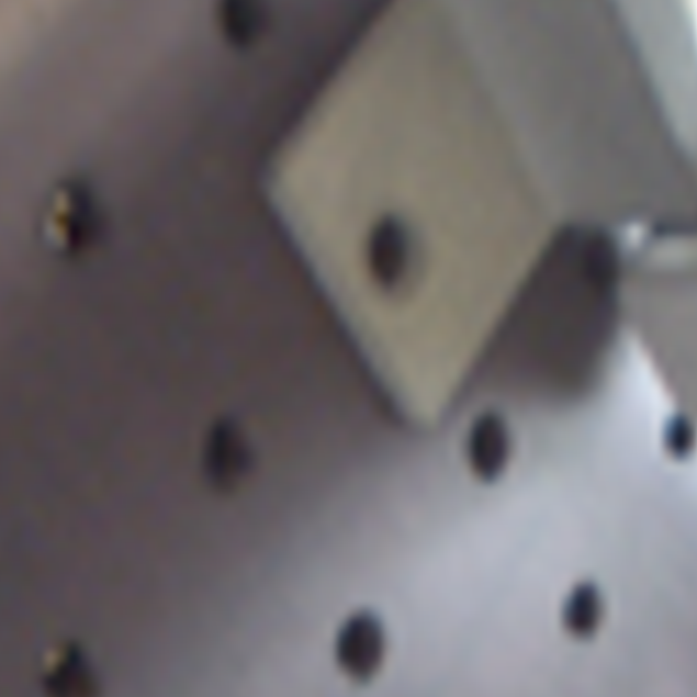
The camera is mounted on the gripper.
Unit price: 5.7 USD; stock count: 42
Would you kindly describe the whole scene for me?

This is a blurry close-up of a greyish surface dotted with regularly spaced dark holes. A pale, block-like part with a diamond-shaped face and a single dark hole stands out near the top. The lower right is brightly lit, while the left side is in shadow.

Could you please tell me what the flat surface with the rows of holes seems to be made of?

Metal, by the look of it

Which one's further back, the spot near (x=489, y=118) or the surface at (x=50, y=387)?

That would be the spot near (x=489, y=118).

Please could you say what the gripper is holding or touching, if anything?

I can't clearly make out a gripper in this blurry close-up, so I can't tell whether it is holding or touching anything.

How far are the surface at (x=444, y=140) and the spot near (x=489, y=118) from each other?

The distance is about 7 mm.

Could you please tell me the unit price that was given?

The unit price given is 5.7 USD.

